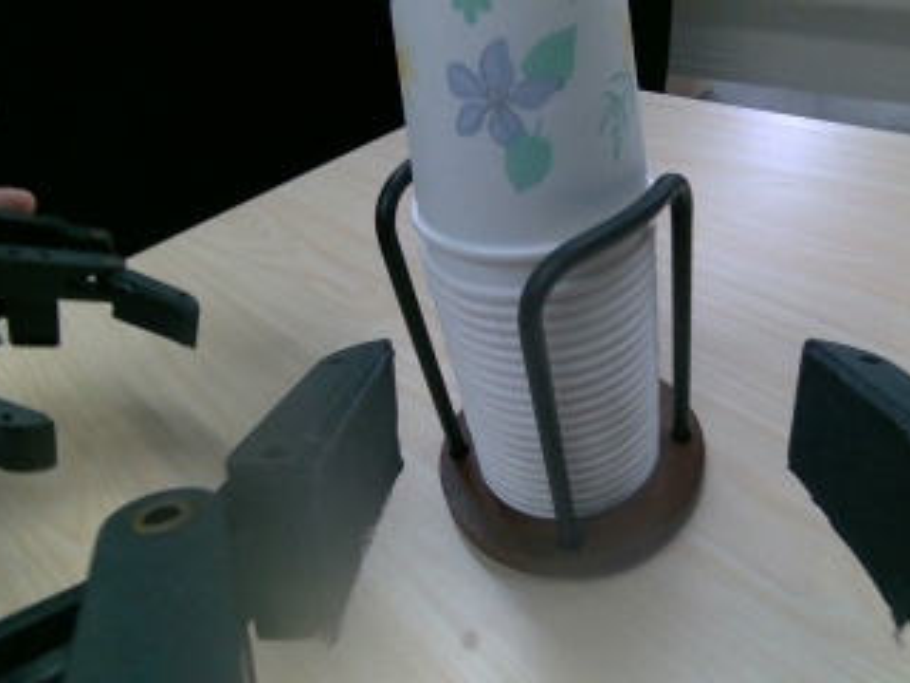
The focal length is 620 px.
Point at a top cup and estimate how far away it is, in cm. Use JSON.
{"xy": [518, 92], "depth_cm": 13.9}
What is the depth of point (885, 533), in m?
0.079
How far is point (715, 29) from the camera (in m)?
1.675
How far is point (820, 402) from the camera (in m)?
0.092
